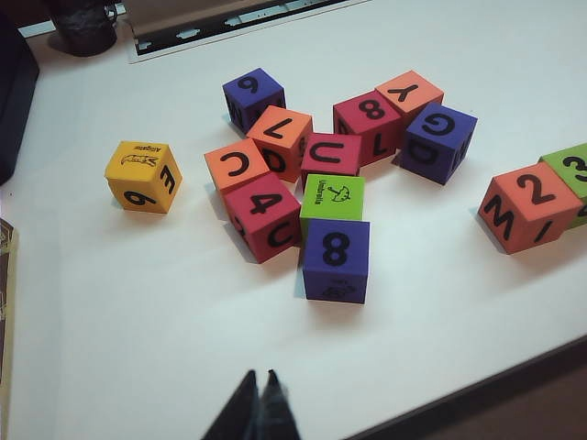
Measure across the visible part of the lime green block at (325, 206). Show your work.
True size ≈ 5.2 cm
Endpoints: (301, 205), (363, 209)
Size in pixels = √((363 - 301)² + (209 - 205)²) = 62 px
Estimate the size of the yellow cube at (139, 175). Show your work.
True size ≈ 7.4 cm
Endpoints: (106, 172), (180, 180)
Size in pixels = √((180 - 106)² + (180 - 172)²) = 74 px
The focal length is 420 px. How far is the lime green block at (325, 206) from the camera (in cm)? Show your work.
Distance = focal length · true size / size in pixels = 420 · 5.2 / 62 = 35.2 cm
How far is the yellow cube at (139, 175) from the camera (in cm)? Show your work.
Distance = focal length · true size / size in pixels = 420 · 7.4 / 74 = 42.0 cm
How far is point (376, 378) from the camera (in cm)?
31.3
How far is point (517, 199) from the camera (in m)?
0.340
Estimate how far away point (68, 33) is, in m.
0.594
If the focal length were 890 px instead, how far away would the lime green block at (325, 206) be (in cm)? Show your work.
Distance = focal length · true size / size in pixels = 890 · 5.2 / 62 = 74.6 cm
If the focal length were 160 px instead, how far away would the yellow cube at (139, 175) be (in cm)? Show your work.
Distance = focal length · true size / size in pixels = 160 · 7.4 / 74 = 16.0 cm
